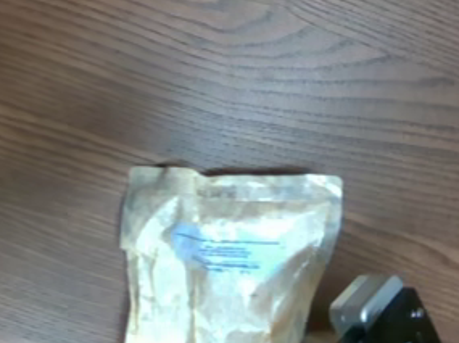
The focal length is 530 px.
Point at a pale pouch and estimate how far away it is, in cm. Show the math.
Location: (229, 237)
Endpoints: (130, 301), (308, 306)
Span in pixels = √((308 − 130)² + (306 − 301)²) = 178 px
Real span ≈ 12.9 cm
Depth = focal length × real span / span in pixels = 530 × 12.9 / 178 = 38.4 cm
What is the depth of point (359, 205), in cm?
39.4
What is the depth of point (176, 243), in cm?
36.0
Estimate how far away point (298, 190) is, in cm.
37.8
